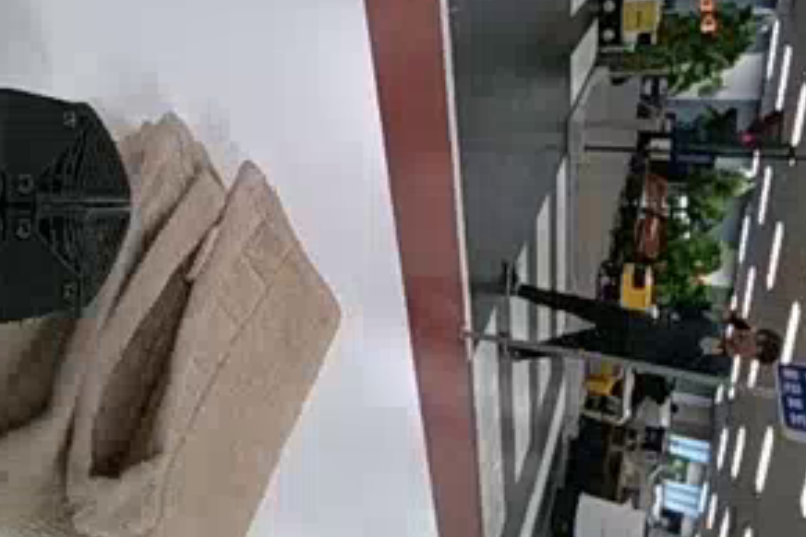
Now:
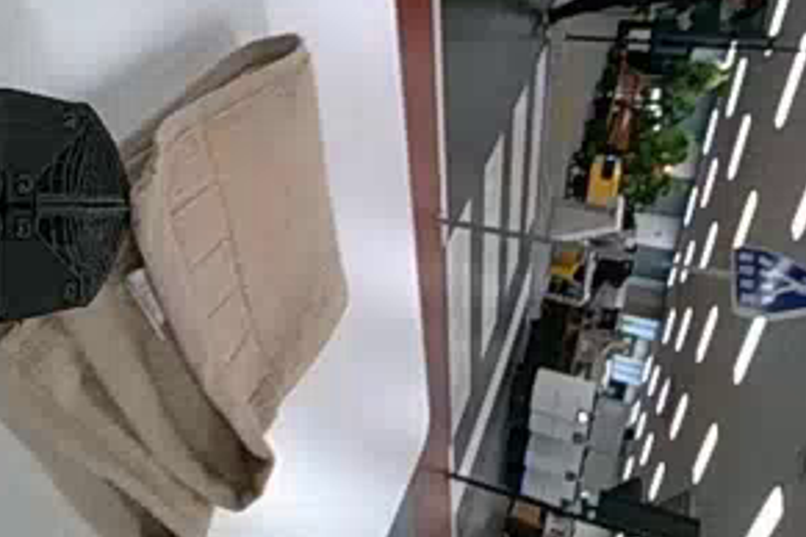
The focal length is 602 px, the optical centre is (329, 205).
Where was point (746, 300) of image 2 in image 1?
[796, 421]
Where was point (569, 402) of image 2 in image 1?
[617, 536]
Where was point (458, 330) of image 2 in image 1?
[489, 448]
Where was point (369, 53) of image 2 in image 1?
[357, 183]
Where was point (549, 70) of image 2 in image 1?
[570, 181]
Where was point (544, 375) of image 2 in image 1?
[587, 502]
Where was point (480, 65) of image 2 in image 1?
[499, 176]
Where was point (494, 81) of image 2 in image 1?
[514, 192]
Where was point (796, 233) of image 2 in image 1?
out of view
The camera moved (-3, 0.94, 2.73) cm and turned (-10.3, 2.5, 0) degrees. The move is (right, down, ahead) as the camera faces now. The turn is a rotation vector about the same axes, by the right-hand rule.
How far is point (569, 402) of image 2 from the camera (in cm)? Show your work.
Match in image 1: (617, 536)
Lens distortion: small
Corrected for the turn = (617, 536) rotated by (10.3, -2.5, 0) degrees = (565, 402)
Parallax in x = 565 - 569 = -4 px, too small to triangulate
Estimated depth ≈ 813.1 cm
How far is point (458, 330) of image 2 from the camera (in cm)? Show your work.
Match in image 1: (489, 448)
Lens distortion: small
Corrected for the turn = (489, 448) rotated by (10.3, -2.5, 0) degrees = (453, 328)
Parallax in x = 453 - 458 = -5 px, too small to triangulate
Estimated depth ≈ 472.5 cm
